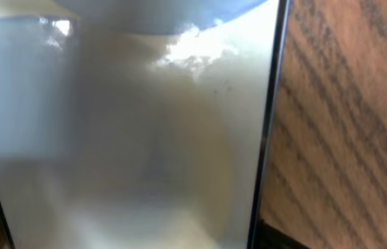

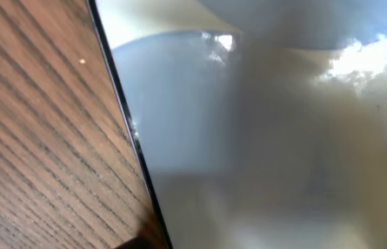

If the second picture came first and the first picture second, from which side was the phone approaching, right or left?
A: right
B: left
A
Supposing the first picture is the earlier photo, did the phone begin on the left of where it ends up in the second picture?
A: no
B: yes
B
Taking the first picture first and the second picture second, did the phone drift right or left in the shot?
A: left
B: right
B
